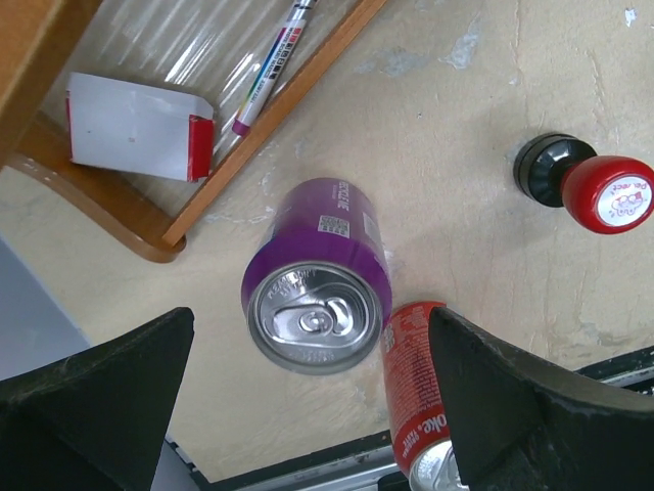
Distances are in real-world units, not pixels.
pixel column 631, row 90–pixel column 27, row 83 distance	0.280 m.
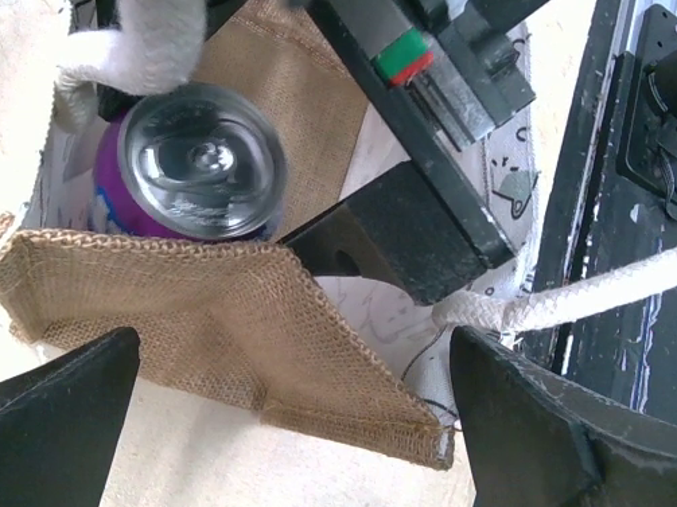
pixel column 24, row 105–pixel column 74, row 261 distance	0.173 m.
